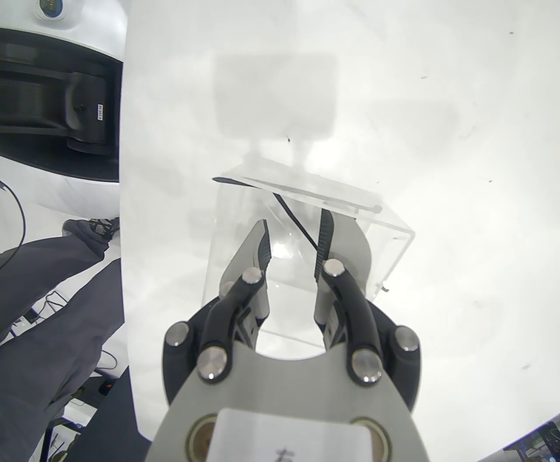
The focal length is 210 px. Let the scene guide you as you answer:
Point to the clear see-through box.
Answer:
(387, 255)

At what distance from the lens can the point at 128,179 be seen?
0.14m

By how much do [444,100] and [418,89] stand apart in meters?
0.02

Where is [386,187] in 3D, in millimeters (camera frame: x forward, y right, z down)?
(129, 64, -19)

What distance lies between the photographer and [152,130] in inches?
5.04

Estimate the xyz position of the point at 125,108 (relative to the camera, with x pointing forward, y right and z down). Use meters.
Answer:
(0.123, -0.098, -0.068)

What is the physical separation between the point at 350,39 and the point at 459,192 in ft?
0.36

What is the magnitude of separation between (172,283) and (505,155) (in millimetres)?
253

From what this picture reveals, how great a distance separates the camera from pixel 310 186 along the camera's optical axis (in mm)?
132

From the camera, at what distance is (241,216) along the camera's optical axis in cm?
14.7

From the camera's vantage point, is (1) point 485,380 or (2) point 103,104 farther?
(2) point 103,104

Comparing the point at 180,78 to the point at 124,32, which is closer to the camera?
the point at 180,78

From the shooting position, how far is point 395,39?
100 mm

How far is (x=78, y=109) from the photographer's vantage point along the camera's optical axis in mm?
524

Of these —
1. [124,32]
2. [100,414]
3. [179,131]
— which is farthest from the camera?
[100,414]

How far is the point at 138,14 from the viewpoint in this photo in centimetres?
10.2

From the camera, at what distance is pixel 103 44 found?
0.39 meters

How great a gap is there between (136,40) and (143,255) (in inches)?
5.82
